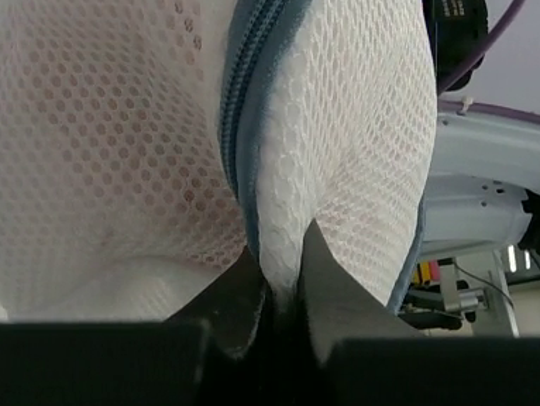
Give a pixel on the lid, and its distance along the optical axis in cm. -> The camera can't see the lid from here.
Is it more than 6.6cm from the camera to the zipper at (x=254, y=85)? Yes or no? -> Yes
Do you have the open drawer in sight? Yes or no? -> No
